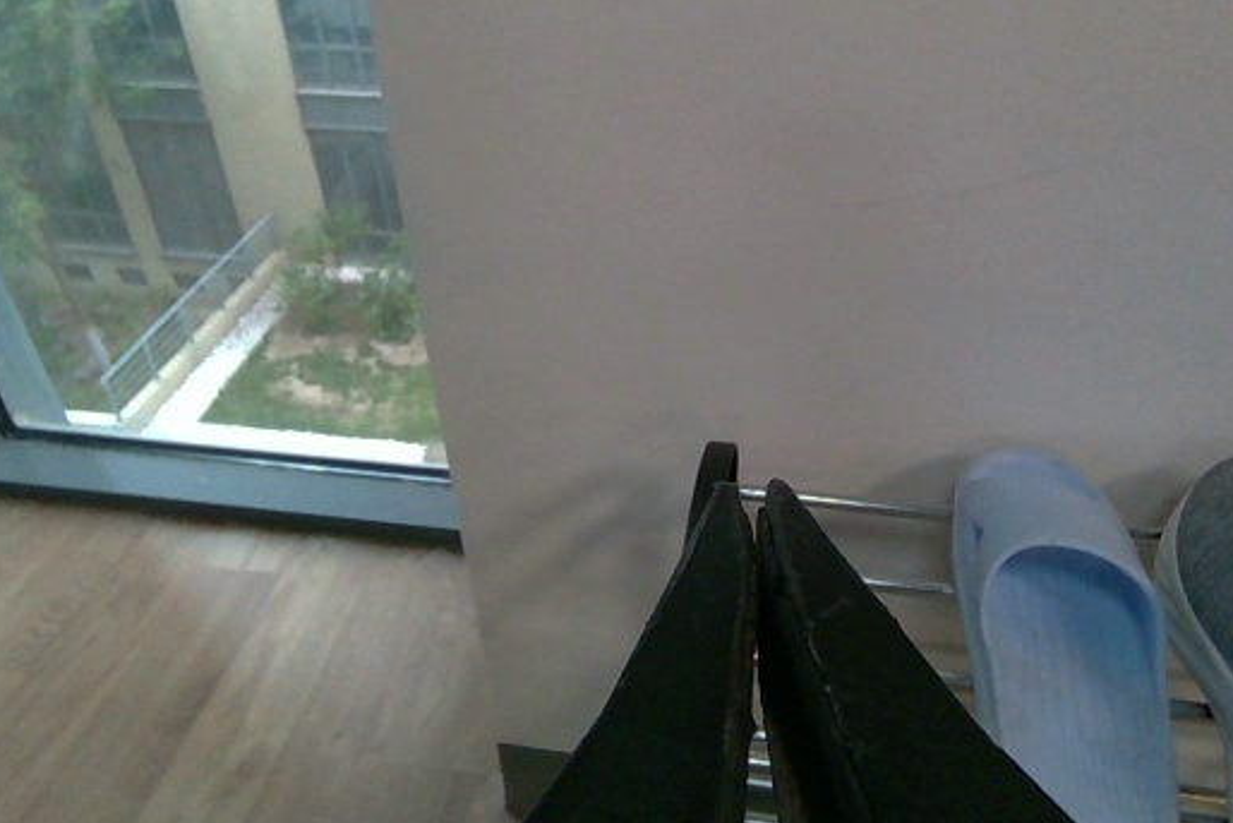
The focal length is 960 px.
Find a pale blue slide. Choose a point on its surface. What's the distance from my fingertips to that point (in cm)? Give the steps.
Where the fingertips would meet: pixel (752, 511), depth ~ 10.0 cm
Pale blue slide: pixel (1056, 596), depth ~ 51.5 cm
Forward = object depth - fingertip depth = 51.5 - 10.0 = 41.5 cm
Right of the fingertips ~ 19.8 cm
Down from the fingertips ~ 14.0 cm
Total distance = sqrt(forward**2 + right**2 + down**2) = sqrt(41.5**2 + 19.8**2 + 14.0**2) = 48.1 cm
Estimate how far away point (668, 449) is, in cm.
64.0
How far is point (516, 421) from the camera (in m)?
0.648
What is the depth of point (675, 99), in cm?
50.8
